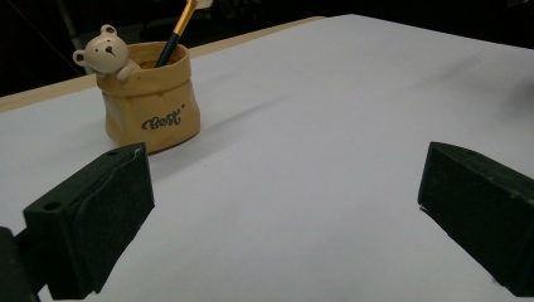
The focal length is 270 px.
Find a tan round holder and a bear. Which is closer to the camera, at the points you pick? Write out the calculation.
Tan round holder: pixel (153, 112), depth ≈ 22.0 cm
Bear: pixel (105, 55), depth ≈ 18.2 cm
Comparison: 18.2 < 22.0
Answer: bear
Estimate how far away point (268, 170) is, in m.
0.226
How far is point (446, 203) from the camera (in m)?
0.080
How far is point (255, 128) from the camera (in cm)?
27.4
